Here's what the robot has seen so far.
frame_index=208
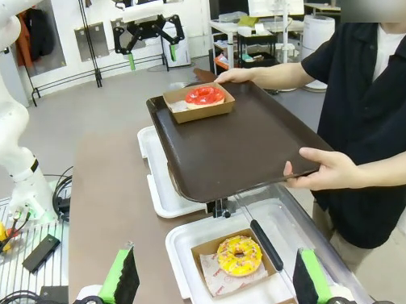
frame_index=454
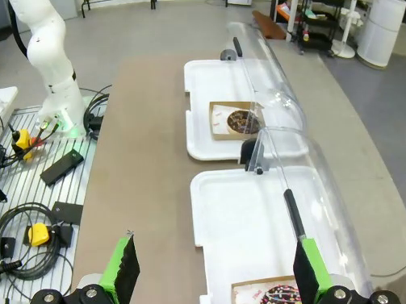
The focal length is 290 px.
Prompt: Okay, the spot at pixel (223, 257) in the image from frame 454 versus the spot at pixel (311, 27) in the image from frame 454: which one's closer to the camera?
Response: the spot at pixel (223, 257) in the image from frame 454

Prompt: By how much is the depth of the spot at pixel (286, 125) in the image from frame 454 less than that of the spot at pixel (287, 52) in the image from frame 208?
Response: 97.3 inches

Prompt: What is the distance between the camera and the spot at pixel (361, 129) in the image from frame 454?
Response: 82.7 inches

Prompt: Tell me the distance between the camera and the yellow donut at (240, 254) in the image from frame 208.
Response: 22.8 inches

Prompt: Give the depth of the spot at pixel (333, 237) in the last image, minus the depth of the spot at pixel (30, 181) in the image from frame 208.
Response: -12.5 inches

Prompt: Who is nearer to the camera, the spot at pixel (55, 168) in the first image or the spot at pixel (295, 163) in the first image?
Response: the spot at pixel (295, 163) in the first image

